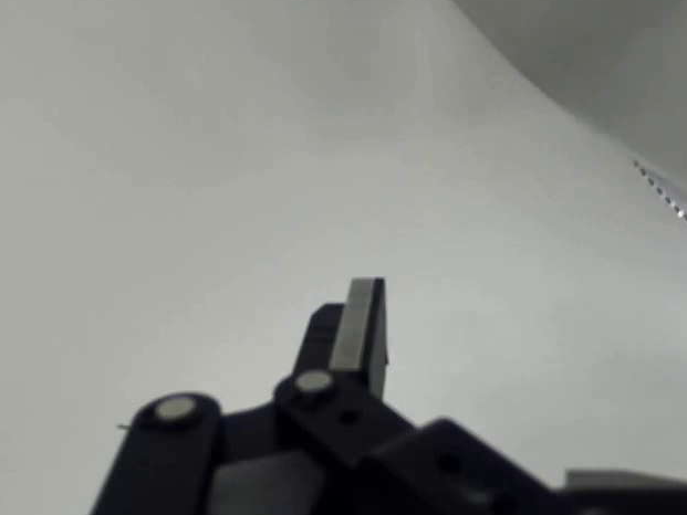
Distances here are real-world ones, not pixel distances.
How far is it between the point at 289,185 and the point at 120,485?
0.360ft

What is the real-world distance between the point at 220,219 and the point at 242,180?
1.6 cm

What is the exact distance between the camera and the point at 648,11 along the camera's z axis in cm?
13.7

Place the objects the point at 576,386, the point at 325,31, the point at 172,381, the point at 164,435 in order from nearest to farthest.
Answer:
the point at 164,435 → the point at 325,31 → the point at 576,386 → the point at 172,381

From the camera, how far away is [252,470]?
110mm

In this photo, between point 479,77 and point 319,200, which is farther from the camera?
point 319,200

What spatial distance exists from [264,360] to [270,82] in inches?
3.61

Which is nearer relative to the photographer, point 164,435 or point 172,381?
point 164,435

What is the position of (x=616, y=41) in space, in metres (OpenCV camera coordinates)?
(0.054, -0.043, 0.143)

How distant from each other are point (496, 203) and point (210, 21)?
0.080m

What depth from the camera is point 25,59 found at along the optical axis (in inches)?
8.28

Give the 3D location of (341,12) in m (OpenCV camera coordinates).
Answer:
(0.000, -0.054, 0.165)

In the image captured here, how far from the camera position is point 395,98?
17.1 cm

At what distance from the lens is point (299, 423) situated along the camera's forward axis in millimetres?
110

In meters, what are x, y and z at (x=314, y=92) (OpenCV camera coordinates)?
(-0.007, -0.039, 0.179)

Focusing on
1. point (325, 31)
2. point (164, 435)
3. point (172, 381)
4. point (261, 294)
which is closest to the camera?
point (164, 435)

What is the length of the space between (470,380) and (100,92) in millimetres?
125

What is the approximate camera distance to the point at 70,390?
28.6cm

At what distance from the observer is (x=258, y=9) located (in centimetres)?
17.3

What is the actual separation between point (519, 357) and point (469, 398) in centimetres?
2.3

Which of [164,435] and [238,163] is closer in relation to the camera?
[164,435]

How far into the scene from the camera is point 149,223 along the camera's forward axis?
0.225 metres

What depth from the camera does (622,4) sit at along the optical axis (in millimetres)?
139
